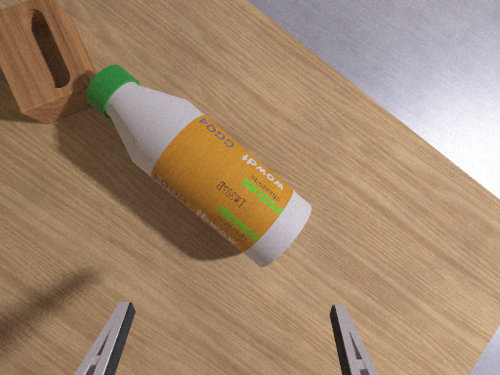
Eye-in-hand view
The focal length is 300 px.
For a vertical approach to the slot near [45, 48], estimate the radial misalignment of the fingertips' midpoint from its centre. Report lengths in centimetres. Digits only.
17.3
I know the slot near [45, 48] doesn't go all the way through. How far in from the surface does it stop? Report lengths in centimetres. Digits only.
1.8
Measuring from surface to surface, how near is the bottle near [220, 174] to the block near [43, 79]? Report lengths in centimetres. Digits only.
0.4
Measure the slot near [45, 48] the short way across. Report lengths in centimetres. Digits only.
1.4
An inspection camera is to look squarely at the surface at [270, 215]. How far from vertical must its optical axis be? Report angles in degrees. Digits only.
5
